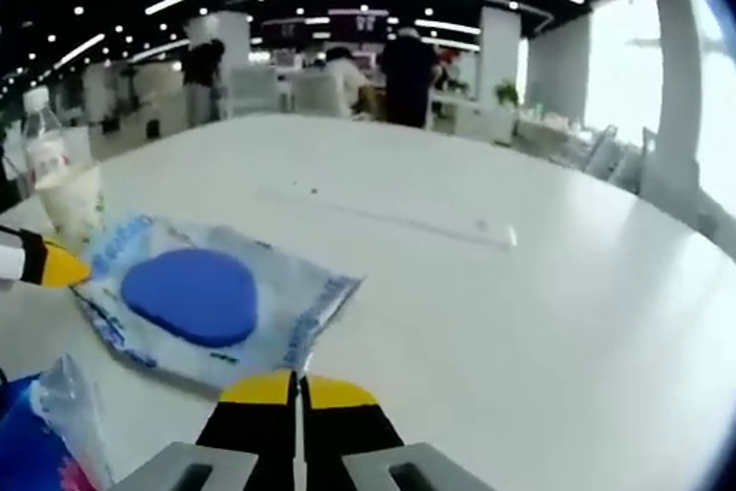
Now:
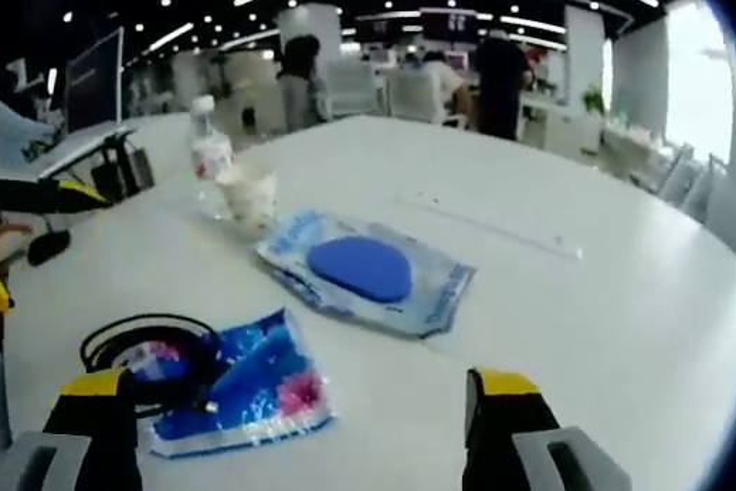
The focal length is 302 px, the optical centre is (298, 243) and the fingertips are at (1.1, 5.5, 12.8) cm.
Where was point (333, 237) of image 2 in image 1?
[160, 252]
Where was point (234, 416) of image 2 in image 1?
out of view
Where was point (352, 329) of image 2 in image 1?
[159, 387]
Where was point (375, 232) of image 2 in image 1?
[215, 239]
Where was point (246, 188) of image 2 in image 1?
[60, 191]
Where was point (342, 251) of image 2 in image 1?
[162, 272]
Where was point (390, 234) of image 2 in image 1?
[235, 241]
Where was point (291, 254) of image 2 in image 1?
[103, 279]
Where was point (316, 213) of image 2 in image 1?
[146, 219]
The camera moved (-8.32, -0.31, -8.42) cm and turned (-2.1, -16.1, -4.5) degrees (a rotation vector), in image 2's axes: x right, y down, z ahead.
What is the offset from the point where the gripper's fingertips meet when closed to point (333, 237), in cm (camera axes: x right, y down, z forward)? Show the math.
Same point in image 1: (160, 252)
Lens distortion: too large to triangulate
Depth ≈ 33.4 cm
Right of the camera = (x - centre x) · depth / focal length = (333 - 298) · 33.4 / 302 = 3.9 cm
Down from the camera = (y - centre y) · depth / focal length = (237 - 243) · 33.4 / 302 = -0.7 cm
Offset = (right, down, depth) - fingertips = (3.9, -0.7, 33.4) - (1.1, 5.5, 12.8) = (2.8, -6.2, 20.6) cm
Between the fingers? no
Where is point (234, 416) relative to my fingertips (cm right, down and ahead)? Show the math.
Same point in image 1: out of view, so can't triangulate
Depth ≈ 16.9 cm
Right of the camera ≈ -4.1 cm
Down from the camera ≈ 11.2 cm
Offset = (right, down, depth) - fingertips = (-4.1, 11.2, 16.9) - (1.1, 5.5, 12.8) = (-5.2, 5.7, 4.1) cm
Between the fingers? no
